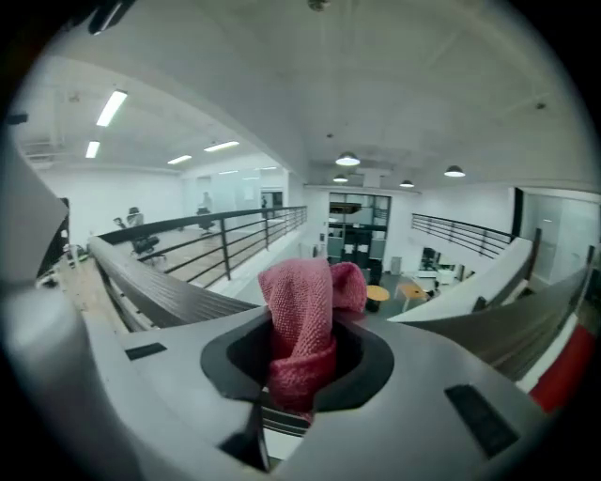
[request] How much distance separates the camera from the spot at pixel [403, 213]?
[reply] 694.6 cm
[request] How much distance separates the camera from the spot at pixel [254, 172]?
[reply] 489.5 cm
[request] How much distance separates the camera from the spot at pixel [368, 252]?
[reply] 808.0 cm
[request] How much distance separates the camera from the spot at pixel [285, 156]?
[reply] 343.3 cm
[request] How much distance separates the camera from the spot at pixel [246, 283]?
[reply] 183.9 cm
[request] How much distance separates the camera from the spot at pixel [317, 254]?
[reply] 836.5 cm
